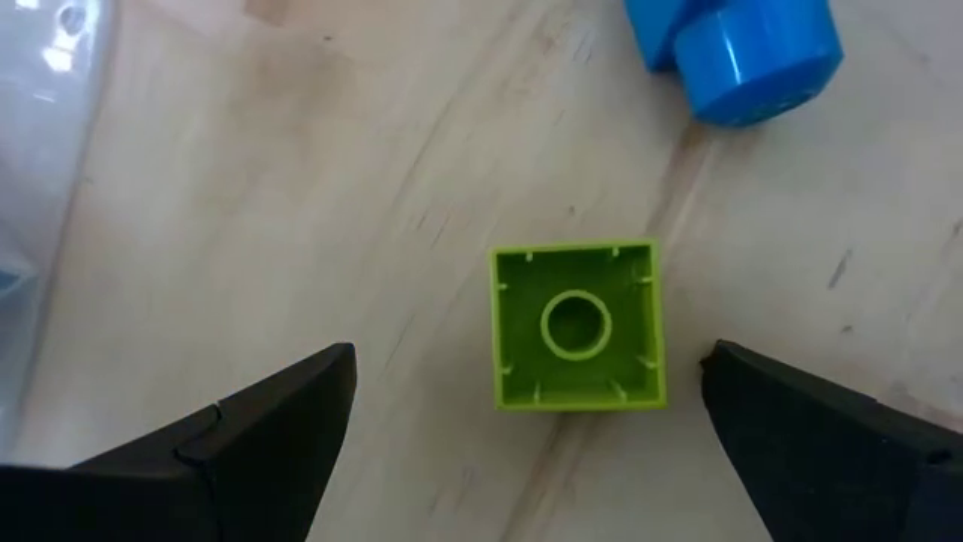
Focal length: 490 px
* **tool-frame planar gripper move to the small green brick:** right: 1 centimetre / up: 2 centimetres
